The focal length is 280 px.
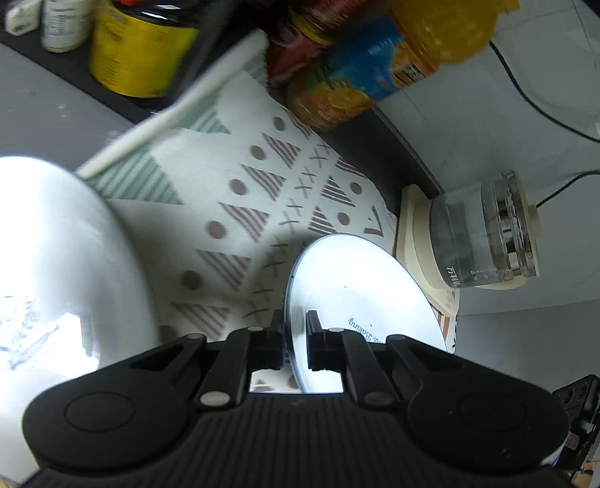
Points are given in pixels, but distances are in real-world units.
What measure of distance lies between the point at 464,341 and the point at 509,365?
0.229 meters

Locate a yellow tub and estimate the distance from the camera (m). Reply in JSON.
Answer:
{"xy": [139, 56], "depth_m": 0.126}

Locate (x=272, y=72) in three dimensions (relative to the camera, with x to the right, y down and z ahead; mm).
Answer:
(-27, -193, 260)

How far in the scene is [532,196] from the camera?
1.165 ft

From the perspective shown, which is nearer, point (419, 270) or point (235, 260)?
point (235, 260)

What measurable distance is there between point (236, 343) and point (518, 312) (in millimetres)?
1113

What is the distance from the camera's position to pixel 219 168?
22.6 cm

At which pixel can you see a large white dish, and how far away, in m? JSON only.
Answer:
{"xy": [56, 263], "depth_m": 0.127}

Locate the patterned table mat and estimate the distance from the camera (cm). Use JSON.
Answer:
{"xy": [240, 210], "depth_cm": 23.1}

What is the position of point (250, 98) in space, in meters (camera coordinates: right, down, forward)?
(-0.046, -0.149, 0.246)

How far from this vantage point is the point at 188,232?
199 millimetres

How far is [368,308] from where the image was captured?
0.667ft

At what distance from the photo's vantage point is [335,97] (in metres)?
0.252

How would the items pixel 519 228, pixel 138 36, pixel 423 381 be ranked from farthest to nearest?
pixel 519 228 → pixel 138 36 → pixel 423 381

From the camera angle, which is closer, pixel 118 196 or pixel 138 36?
pixel 138 36

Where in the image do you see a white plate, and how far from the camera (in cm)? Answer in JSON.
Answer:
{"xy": [360, 297], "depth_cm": 20.2}

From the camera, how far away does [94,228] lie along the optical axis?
0.446ft

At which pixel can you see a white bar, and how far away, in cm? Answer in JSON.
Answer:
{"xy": [169, 109], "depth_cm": 15.8}

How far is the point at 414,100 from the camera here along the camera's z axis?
31.1 cm

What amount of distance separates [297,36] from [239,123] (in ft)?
0.350

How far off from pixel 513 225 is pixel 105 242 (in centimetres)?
38.9

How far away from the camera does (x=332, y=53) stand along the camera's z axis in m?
0.227
